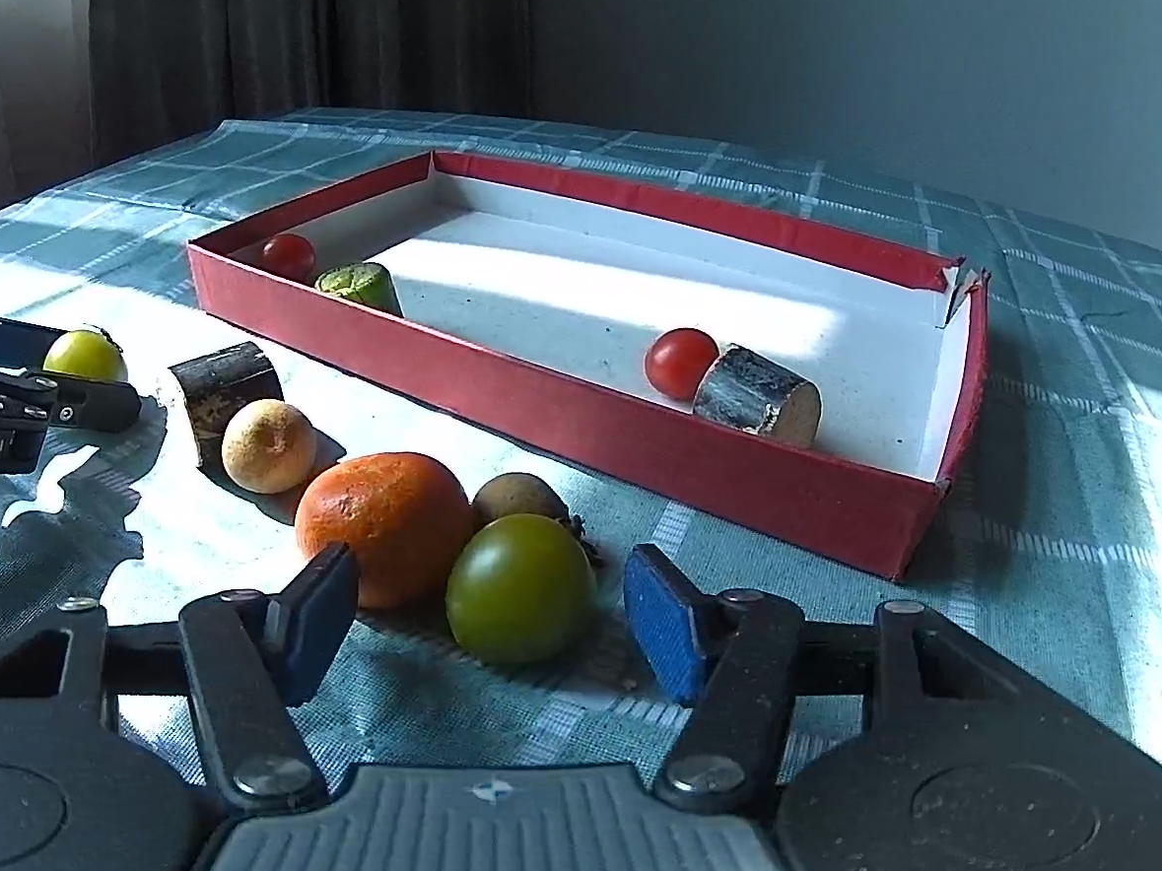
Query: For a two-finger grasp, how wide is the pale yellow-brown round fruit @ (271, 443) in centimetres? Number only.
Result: 2.9
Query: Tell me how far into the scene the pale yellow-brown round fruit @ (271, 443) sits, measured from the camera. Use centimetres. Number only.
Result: 21.3
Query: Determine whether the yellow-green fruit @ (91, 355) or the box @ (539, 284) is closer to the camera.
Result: yellow-green fruit
